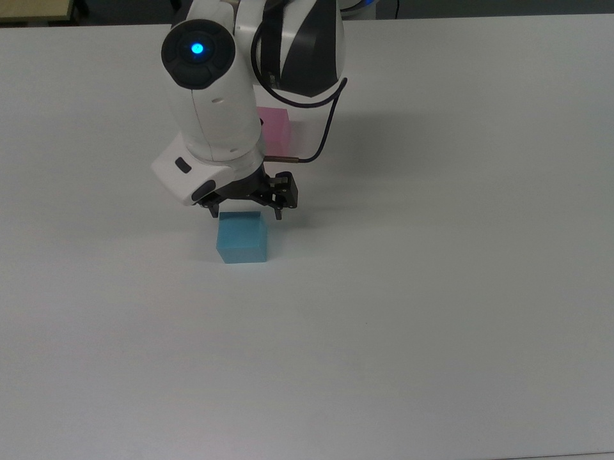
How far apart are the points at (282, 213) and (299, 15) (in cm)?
31.8
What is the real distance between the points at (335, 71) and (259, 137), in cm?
11.4
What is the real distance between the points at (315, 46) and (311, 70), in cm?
2.5
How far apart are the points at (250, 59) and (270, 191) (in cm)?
22.8
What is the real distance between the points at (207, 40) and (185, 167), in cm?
16.3
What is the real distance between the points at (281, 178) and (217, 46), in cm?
25.1
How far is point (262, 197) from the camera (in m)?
0.78
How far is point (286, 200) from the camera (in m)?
0.79
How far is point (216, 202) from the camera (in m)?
0.78
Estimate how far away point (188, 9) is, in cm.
59.8
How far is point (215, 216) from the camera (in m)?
0.84
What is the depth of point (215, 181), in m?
0.65
